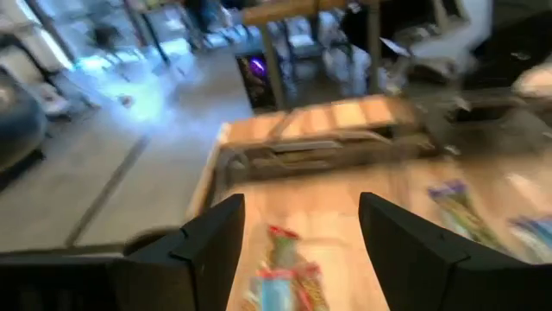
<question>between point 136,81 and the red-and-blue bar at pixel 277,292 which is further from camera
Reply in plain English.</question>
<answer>Measured from the camera, the farther of point 136,81 and the red-and-blue bar at pixel 277,292 is point 136,81.</answer>
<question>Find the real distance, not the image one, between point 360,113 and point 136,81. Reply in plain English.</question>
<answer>The actual distance between point 360,113 and point 136,81 is close to 396.6 centimeters.</answer>
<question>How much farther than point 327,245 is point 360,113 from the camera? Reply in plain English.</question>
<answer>Point 360,113 is farther from the camera than point 327,245 by 17.1 centimeters.</answer>
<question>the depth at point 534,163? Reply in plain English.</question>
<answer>The distance between the lens and point 534,163 is 31.5 centimeters.</answer>
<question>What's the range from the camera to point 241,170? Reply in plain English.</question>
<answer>Along the camera's viewing axis, point 241,170 is 40.7 centimeters out.</answer>
